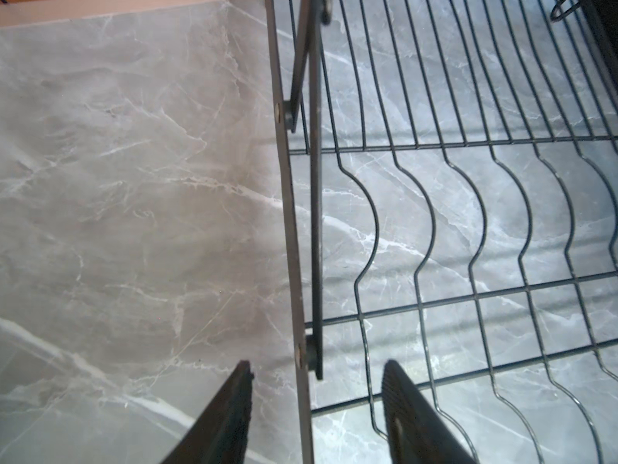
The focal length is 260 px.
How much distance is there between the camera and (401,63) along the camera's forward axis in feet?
0.669

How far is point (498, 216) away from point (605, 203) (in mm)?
103

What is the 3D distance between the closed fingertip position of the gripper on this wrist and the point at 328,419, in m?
0.071

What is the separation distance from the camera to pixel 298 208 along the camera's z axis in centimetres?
17.0

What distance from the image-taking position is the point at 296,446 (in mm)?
142

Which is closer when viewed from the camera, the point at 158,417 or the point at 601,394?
the point at 158,417

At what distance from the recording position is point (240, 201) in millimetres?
167

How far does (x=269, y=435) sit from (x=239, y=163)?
14.9 cm

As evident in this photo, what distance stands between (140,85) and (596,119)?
0.371 metres

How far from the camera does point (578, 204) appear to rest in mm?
198

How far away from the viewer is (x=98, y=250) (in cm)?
15.1

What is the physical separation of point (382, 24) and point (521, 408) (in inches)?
11.05

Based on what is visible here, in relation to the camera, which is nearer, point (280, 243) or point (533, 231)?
point (280, 243)

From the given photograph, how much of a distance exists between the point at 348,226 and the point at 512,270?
0.403 ft

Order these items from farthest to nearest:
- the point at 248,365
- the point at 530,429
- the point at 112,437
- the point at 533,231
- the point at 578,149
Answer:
1. the point at 578,149
2. the point at 533,231
3. the point at 530,429
4. the point at 112,437
5. the point at 248,365

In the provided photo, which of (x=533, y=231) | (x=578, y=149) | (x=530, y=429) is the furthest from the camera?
(x=578, y=149)

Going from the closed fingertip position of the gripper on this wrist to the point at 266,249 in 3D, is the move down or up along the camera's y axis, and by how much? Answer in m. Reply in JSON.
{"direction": "up", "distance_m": 0.039}

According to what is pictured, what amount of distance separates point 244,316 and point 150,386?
0.182 ft

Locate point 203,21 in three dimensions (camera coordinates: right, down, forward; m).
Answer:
(-0.077, -0.145, 0.192)

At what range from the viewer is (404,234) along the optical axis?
175mm

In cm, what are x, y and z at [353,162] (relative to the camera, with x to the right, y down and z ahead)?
(3.2, -4.6, 18.2)

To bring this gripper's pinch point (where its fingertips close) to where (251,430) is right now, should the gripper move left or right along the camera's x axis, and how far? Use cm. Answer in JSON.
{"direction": "left", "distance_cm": 3.5}

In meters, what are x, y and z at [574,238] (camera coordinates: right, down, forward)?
(0.205, 0.005, 0.191)

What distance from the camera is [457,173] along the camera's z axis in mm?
190

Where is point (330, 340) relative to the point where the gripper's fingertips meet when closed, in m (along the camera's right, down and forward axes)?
(0.009, 0.012, 0.060)

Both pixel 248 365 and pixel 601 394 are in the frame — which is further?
pixel 601 394

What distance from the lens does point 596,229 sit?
0.639ft
